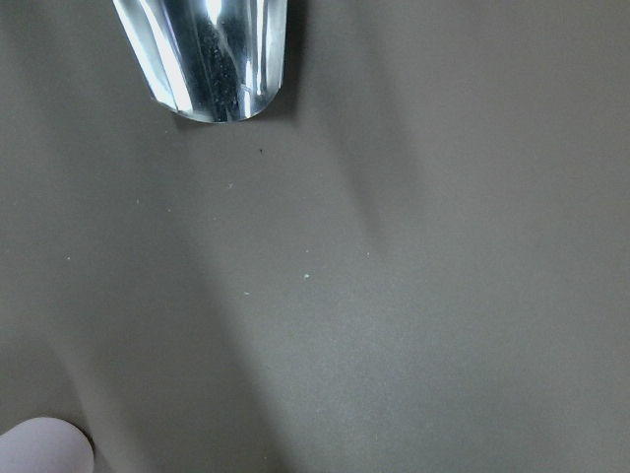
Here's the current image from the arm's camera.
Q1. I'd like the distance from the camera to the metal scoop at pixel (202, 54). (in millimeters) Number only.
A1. 242

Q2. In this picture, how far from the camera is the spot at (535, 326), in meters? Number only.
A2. 0.289

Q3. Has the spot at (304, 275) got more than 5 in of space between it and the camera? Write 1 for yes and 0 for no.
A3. 1

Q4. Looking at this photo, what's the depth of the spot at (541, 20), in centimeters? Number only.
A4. 26.4

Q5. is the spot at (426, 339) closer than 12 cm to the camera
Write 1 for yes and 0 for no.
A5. 0

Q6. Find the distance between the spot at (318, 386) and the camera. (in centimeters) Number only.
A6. 29.1

